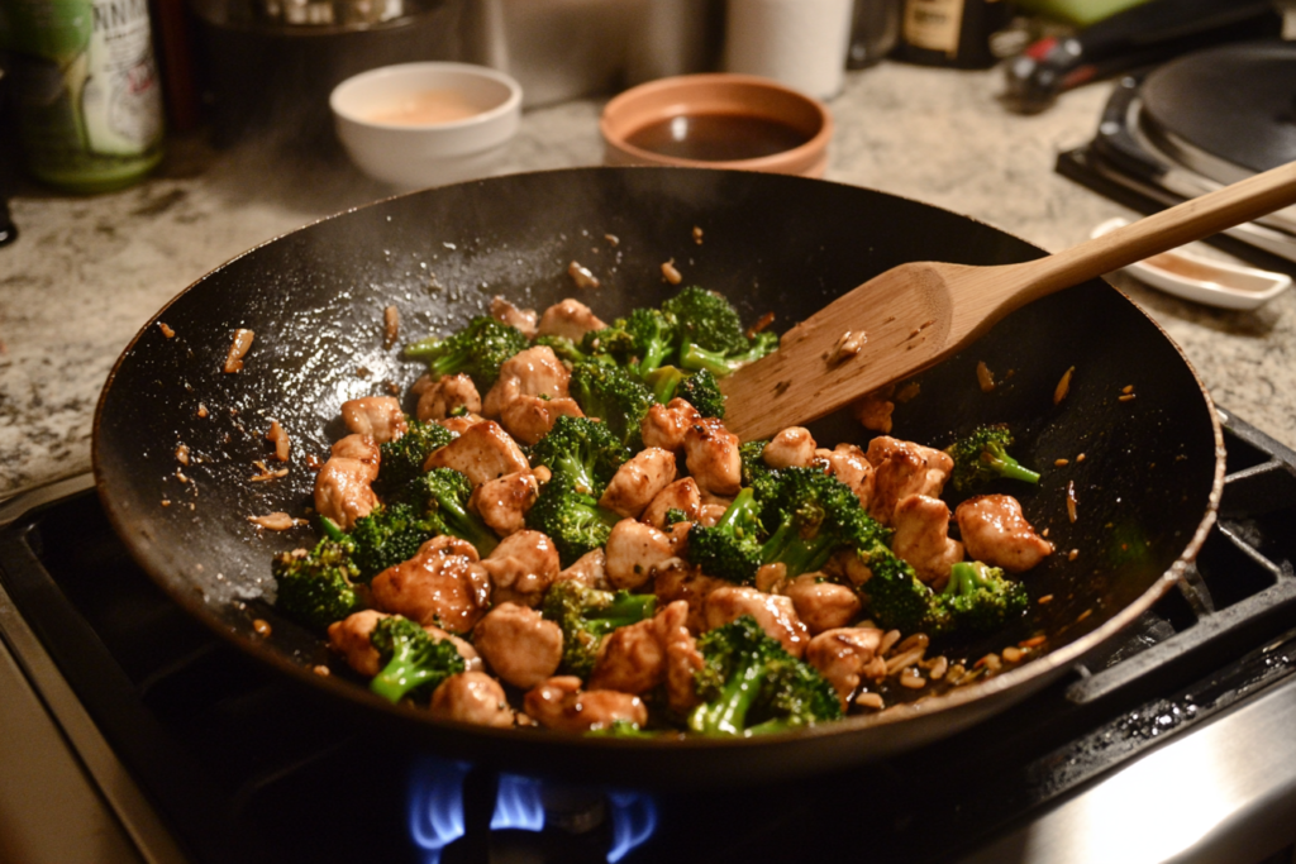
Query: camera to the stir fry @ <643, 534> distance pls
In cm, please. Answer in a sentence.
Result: The range from the camera to the stir fry @ <643, 534> is 40.7 cm.
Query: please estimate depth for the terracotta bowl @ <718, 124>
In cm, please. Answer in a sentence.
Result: Seen from the camera, the terracotta bowl @ <718, 124> lies at a depth of 61.9 cm.
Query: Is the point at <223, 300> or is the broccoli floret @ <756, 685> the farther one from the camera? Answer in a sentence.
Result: Of the point at <223, 300> and the broccoli floret @ <756, 685>, the one sitting further away is the point at <223, 300>.
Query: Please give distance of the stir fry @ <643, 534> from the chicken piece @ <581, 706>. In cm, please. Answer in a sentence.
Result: As the crow flies, the stir fry @ <643, 534> to the chicken piece @ <581, 706> is 7.5 cm.
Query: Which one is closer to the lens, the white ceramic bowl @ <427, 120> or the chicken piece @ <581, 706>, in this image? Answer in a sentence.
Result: For the white ceramic bowl @ <427, 120> versus the chicken piece @ <581, 706>, closer to the camera is the chicken piece.
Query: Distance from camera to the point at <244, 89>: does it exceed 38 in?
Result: Nope.
